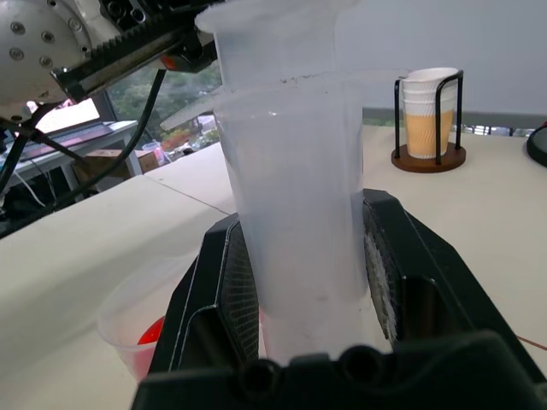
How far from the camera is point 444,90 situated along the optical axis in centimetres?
43.9

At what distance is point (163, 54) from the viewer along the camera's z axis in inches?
4.67

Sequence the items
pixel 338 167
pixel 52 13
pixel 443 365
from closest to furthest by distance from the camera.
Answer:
pixel 443 365, pixel 338 167, pixel 52 13

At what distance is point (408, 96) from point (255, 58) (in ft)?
1.459

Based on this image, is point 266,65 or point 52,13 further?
point 52,13

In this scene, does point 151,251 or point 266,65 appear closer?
point 266,65

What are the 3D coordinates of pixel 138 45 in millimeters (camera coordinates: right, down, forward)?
(-42, -50, 106)

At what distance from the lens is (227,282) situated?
0.069m

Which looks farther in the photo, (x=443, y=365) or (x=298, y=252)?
(x=298, y=252)

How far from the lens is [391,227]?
7.2cm

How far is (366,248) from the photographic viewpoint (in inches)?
3.35

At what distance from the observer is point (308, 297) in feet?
0.287

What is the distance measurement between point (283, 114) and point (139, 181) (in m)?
0.586

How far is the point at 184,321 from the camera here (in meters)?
0.061

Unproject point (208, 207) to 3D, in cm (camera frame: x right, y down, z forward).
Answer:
(-8.8, 0.4, 49.5)

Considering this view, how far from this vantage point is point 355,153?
0.259ft

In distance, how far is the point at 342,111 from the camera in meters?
0.074

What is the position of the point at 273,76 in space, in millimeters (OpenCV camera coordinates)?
(1, -28, 74)

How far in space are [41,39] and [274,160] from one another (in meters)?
0.176

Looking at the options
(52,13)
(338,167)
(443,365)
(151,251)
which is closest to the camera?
(443,365)
